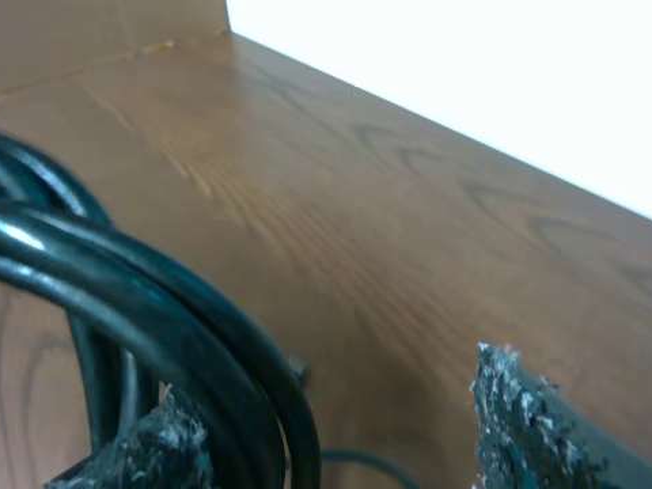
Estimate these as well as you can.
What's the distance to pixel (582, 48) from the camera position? It's 45.6 cm away.
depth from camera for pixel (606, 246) It's 45.5 cm away.
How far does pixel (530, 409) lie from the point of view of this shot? Somewhere near 6.8 cm.
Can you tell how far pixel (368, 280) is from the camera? Somewhere near 43.7 cm.
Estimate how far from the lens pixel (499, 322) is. The camera is 39.3 cm from pixel (499, 322).
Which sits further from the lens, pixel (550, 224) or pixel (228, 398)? Pixel (550, 224) is more distant.
